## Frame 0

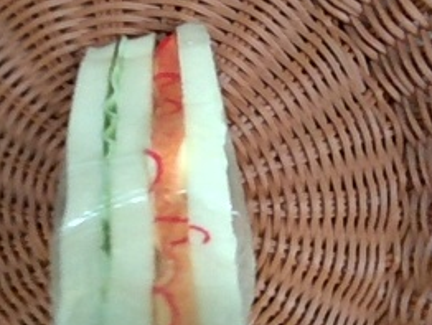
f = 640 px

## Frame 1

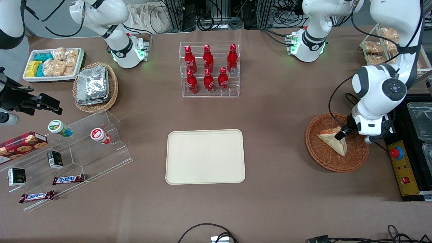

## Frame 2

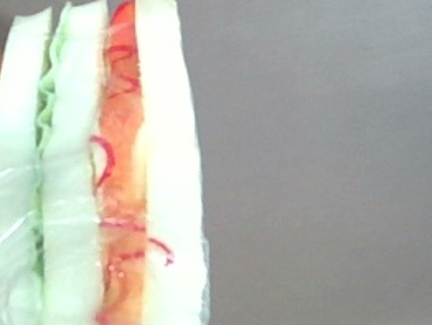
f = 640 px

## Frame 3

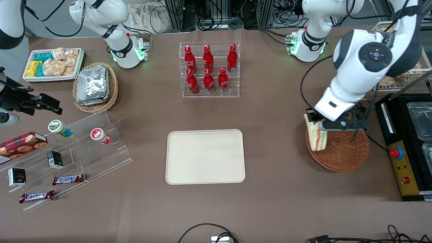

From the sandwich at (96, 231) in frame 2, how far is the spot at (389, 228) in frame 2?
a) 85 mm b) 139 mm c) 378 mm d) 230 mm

c

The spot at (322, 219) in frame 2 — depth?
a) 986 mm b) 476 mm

b

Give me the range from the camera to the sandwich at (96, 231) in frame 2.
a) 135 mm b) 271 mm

a

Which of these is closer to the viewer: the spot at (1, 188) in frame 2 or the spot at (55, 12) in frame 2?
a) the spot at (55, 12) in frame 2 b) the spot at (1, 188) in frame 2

b

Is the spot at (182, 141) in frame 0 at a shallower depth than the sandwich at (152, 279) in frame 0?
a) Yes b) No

b

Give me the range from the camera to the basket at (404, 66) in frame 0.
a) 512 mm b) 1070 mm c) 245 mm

c

